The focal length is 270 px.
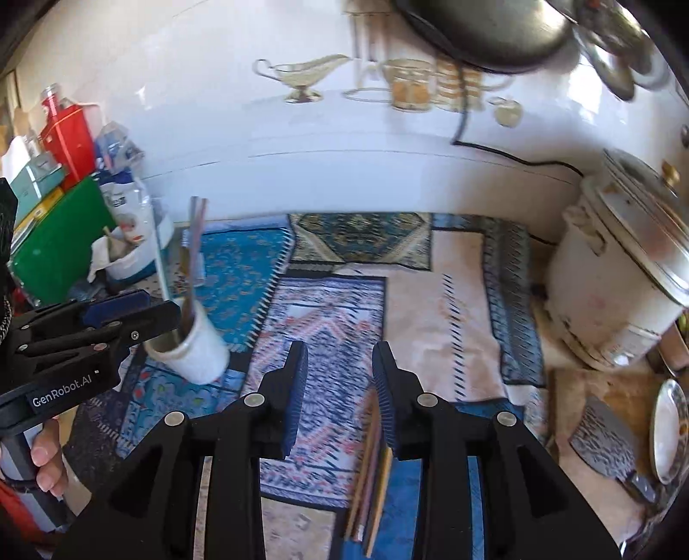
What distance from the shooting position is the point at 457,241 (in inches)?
16.00

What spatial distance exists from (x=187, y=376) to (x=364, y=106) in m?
0.420

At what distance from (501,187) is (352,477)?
0.440 meters

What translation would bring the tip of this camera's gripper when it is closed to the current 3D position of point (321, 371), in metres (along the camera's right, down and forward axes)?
(-0.020, 0.072, 0.189)

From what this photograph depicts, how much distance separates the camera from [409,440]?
0.065 m

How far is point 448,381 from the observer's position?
29.1 cm

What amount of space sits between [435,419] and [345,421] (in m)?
0.238

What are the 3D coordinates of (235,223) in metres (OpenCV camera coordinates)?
(-0.191, -0.115, 0.463)

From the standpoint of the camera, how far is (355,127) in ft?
1.050

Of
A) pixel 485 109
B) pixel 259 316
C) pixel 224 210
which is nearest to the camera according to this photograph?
pixel 485 109

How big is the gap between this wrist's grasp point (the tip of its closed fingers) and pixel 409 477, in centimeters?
20.8

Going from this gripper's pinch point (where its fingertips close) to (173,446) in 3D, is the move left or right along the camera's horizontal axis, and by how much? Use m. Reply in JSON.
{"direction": "left", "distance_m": 0.046}

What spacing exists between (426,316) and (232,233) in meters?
0.382

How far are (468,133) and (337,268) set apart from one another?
290 mm

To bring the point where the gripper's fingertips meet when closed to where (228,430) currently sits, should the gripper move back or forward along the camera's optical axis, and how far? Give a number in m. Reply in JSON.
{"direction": "back", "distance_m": 0.067}

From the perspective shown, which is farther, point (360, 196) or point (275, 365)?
point (360, 196)

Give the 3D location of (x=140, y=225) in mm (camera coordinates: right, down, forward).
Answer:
(-348, -103, 366)

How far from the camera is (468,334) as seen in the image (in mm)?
326

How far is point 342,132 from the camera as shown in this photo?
1.079 ft

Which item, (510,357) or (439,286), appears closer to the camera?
(510,357)

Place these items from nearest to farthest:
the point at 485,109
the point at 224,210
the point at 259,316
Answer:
the point at 485,109 < the point at 259,316 < the point at 224,210

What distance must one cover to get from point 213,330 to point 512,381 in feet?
1.282

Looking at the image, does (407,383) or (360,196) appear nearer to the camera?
(407,383)

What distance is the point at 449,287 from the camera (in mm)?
386

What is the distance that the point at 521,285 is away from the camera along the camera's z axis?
0.340m

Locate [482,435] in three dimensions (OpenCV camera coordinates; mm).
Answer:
(45, 46, 63)

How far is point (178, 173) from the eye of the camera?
0.411 m
